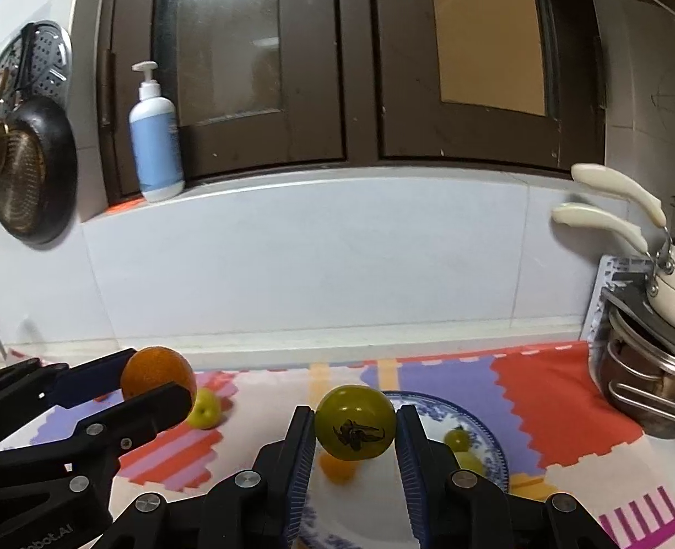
- How far is the spot at pixel [473, 519] located from the spot at pixel [435, 280]? I need it in inches.
= 14.3
- Please determine whether the spot at pixel [550, 474] is closer to the camera than the spot at pixel [435, 280]. True or false?
= true
- Which lies at a shorter distance from the camera: the spot at pixel [275, 472] or the spot at pixel [415, 266]?
= spot at pixel [275, 472]
- Camera distance of the spot at pixel [473, 519]? I need it in inches.
= 2.1
- What's the z-distance of the spot at pixel [415, 178] from the camera? I need it in inches.
= 14.1
- is the spot at pixel [496, 176] further away than 11 in from cam
True or false?
= true
